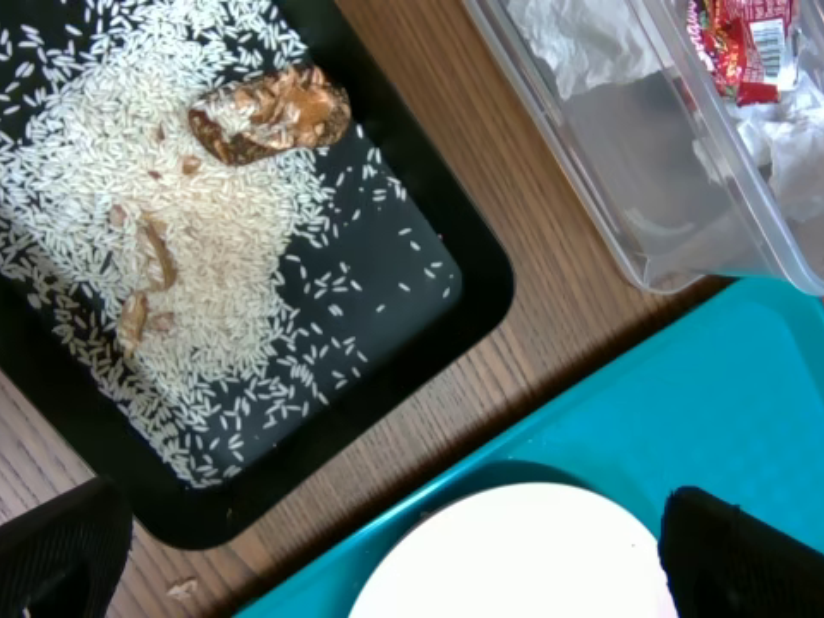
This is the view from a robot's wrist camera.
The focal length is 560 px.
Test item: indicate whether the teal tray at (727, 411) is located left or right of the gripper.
right
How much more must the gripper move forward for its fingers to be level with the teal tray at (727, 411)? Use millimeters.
approximately 190mm
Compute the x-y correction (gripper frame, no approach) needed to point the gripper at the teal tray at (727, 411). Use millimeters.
right 189mm, down 119mm
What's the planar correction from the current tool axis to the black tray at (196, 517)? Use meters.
left 0.088m, down 0.115m
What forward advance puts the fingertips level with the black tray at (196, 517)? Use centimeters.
approximately 10.6cm
